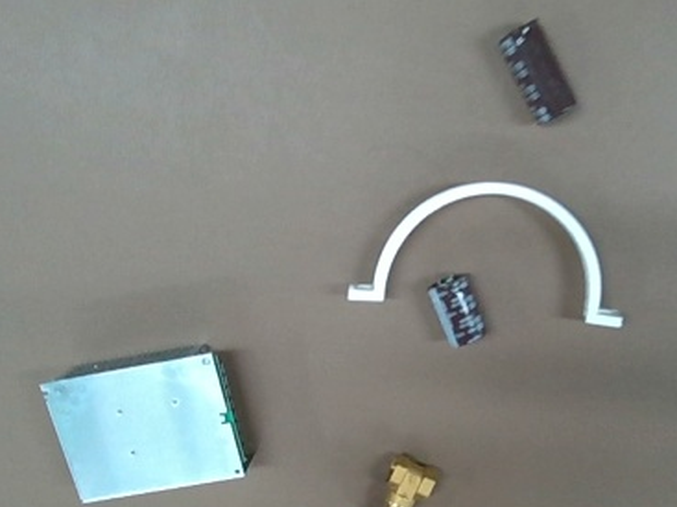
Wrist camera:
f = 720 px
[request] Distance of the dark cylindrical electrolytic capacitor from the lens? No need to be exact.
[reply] Approx. 466 mm.
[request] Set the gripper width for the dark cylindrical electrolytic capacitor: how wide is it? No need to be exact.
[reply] Approx. 30 mm.
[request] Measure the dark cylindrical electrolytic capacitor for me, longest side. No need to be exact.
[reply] Approx. 62 mm.
